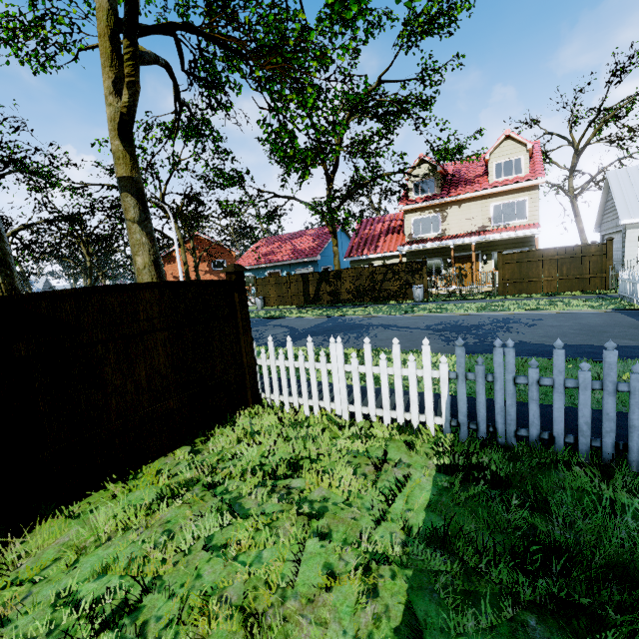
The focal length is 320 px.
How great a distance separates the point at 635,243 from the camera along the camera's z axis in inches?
685

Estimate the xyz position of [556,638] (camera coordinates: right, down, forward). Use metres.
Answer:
(1.23, 1.65, 1.65)

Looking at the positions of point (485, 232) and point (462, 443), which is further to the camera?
point (485, 232)

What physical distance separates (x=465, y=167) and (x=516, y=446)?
2433 centimetres

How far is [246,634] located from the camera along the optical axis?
1673 millimetres

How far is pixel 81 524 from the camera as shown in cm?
282

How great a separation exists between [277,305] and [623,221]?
853 inches

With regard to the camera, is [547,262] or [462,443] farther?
[547,262]

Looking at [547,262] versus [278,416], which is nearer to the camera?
[278,416]

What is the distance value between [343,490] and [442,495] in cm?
87

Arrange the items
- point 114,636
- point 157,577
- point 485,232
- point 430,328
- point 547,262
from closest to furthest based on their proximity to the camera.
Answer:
point 114,636, point 157,577, point 430,328, point 547,262, point 485,232

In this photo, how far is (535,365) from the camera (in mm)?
3229

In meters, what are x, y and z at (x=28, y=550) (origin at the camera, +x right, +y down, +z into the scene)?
(-2.27, 1.80, 2.49)

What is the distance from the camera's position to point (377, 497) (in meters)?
2.83

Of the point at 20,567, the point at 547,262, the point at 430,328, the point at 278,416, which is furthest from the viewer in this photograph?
the point at 547,262

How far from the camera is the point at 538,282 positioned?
1633cm

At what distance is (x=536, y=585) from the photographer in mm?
1855

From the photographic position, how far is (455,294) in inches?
770

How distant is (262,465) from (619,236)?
2490 cm

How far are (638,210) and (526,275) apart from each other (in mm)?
7330

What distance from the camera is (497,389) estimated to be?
344 cm

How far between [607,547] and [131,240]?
1260 centimetres

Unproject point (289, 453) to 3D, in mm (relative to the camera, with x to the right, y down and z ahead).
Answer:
(-356, 1571, 3738)
